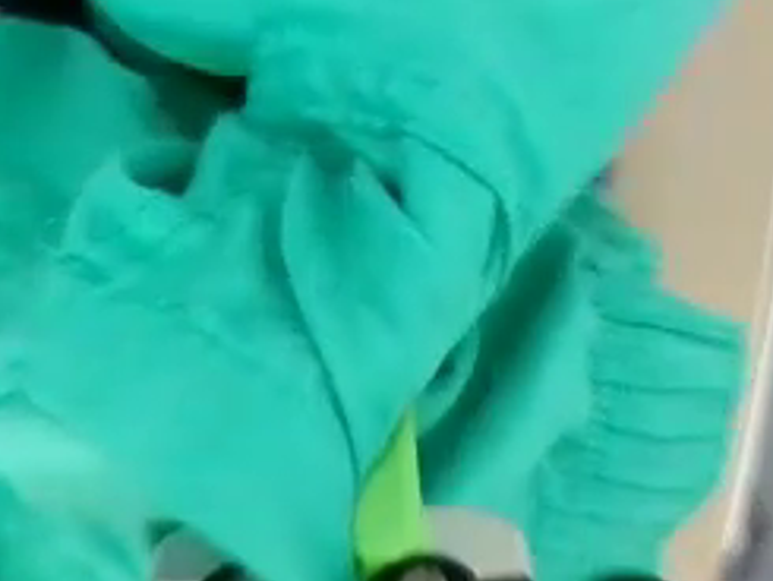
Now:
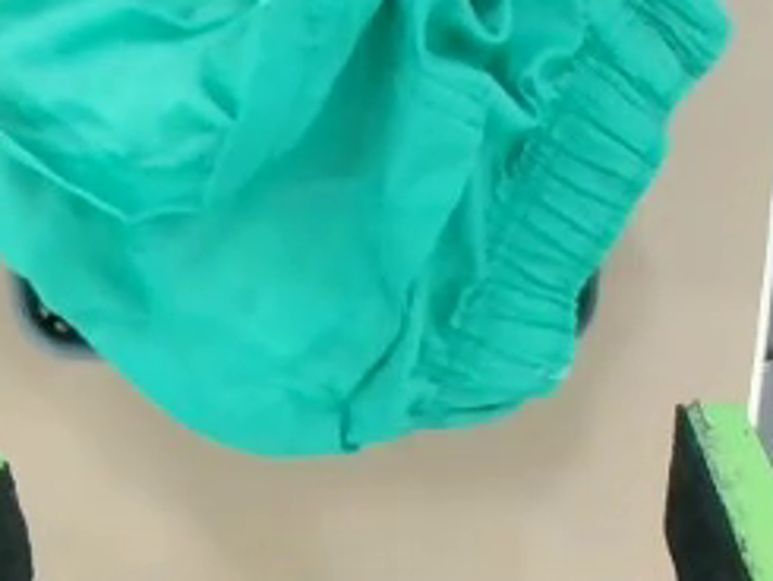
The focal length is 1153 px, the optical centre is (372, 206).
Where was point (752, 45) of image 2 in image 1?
[761, 49]
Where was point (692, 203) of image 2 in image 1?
[690, 210]
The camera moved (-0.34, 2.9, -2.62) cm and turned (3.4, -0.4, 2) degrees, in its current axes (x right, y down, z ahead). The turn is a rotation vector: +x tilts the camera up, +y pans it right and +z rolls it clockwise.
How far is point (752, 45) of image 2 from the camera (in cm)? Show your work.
In image 1: (761, 49)
Lens distortion: too large to triangulate
Depth by eye ≈ 52.7 cm
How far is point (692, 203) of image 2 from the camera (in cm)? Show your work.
In image 1: (690, 210)
Lens distortion: too large to triangulate
Depth by eye ≈ 54.6 cm
